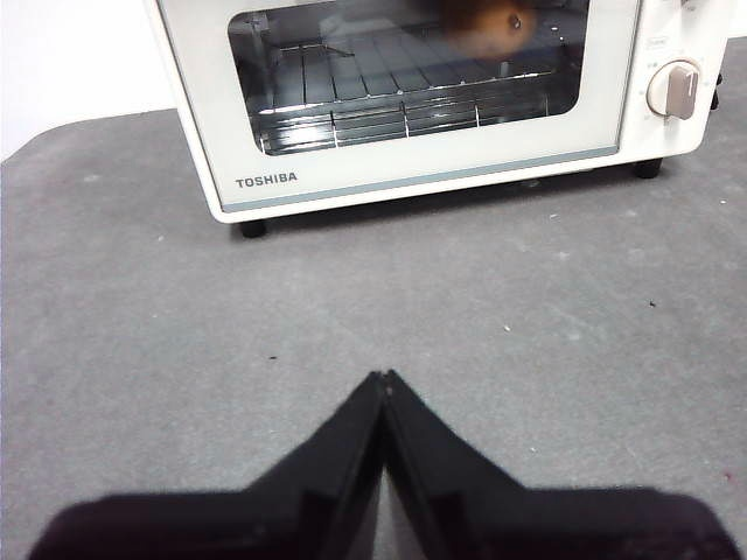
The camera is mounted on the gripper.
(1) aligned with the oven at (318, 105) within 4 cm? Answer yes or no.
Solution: No
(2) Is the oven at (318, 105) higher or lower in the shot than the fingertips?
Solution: Higher
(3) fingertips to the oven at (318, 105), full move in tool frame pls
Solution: 4.3 cm left, then 5.7 cm up, then 26.1 cm forward
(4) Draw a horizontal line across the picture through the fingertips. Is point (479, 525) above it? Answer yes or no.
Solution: No
